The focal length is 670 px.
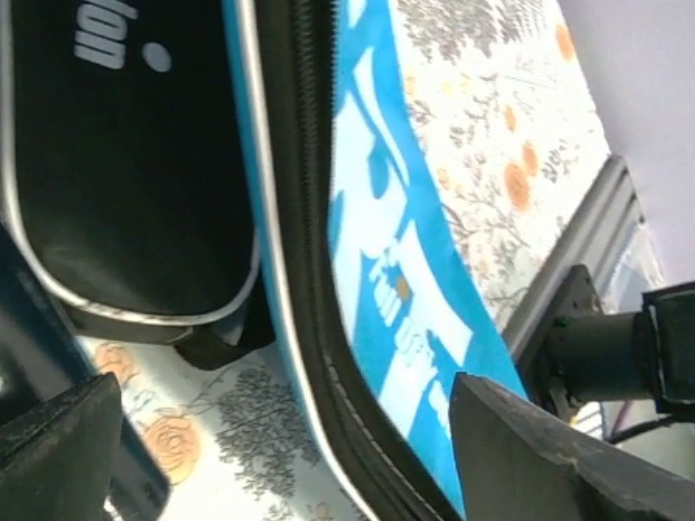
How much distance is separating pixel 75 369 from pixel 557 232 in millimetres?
474

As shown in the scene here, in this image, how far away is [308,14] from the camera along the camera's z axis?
16.4 cm

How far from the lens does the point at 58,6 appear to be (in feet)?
0.706

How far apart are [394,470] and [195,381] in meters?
0.087

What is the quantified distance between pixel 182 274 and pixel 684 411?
35.0 centimetres

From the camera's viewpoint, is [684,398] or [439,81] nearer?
[684,398]

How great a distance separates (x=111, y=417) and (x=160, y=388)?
0.120 meters

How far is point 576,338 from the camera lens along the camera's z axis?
0.487 m

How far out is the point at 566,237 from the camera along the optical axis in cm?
58.8

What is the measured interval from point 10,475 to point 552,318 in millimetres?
469

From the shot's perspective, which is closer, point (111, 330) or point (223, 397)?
point (111, 330)

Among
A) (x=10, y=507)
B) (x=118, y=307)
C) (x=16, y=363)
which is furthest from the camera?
(x=118, y=307)

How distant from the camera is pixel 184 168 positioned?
24.1 centimetres

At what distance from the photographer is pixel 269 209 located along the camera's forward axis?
0.603 ft

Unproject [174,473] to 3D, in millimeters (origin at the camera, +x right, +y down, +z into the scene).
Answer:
(-66, 81, 246)

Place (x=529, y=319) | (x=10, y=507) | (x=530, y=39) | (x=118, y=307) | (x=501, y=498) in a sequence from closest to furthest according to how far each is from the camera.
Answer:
1. (x=10, y=507)
2. (x=501, y=498)
3. (x=118, y=307)
4. (x=529, y=319)
5. (x=530, y=39)

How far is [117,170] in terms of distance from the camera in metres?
0.220

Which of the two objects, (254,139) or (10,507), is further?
(254,139)

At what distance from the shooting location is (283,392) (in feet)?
0.981

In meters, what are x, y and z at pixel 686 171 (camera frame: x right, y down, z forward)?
(0.346, -0.089, 0.719)

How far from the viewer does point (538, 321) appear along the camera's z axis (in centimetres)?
50.3

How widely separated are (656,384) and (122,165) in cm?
37.6

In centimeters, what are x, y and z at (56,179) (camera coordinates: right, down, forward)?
(-9.1, -2.5, 20.4)
